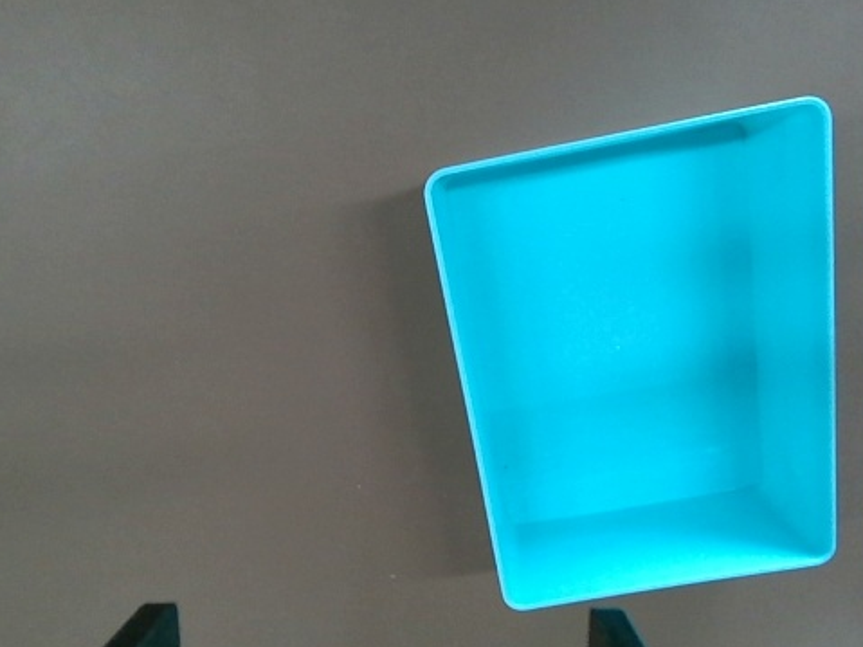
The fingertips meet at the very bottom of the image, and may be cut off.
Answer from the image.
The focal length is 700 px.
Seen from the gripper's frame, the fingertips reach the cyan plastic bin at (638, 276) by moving 16.9 cm to the right, 8.8 cm up and 38.0 cm forward.
